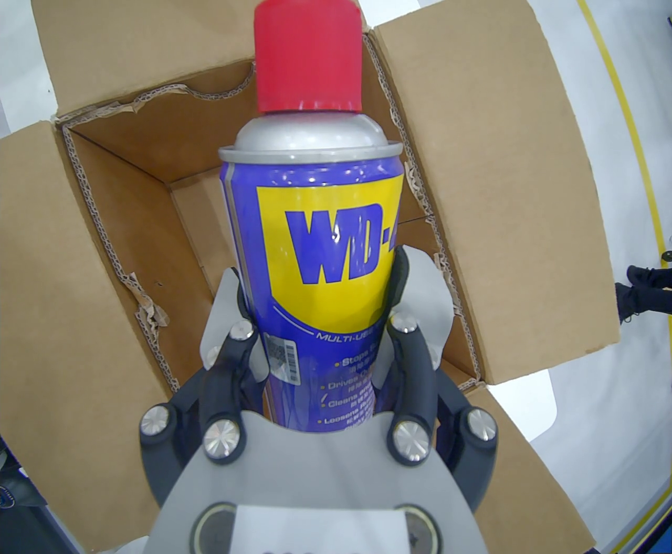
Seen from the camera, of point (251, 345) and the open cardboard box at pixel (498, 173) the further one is the open cardboard box at pixel (498, 173).
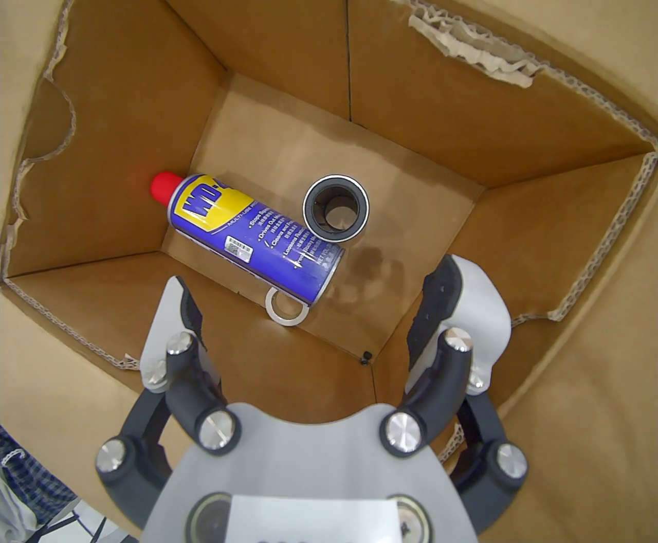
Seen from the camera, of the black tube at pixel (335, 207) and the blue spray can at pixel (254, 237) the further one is the black tube.
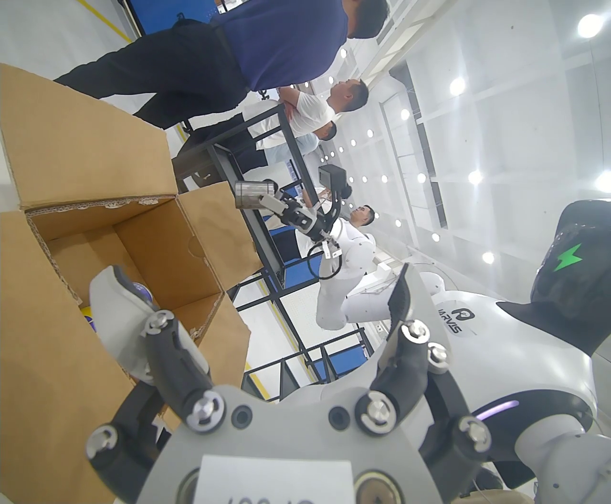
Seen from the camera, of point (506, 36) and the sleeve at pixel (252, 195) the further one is point (506, 36).
